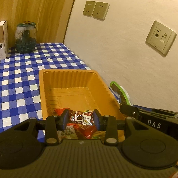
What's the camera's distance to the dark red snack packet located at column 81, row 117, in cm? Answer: 14.3 centimeters
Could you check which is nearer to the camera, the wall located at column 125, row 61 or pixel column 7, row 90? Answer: pixel column 7, row 90
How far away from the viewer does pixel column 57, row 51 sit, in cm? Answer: 55.1 centimeters
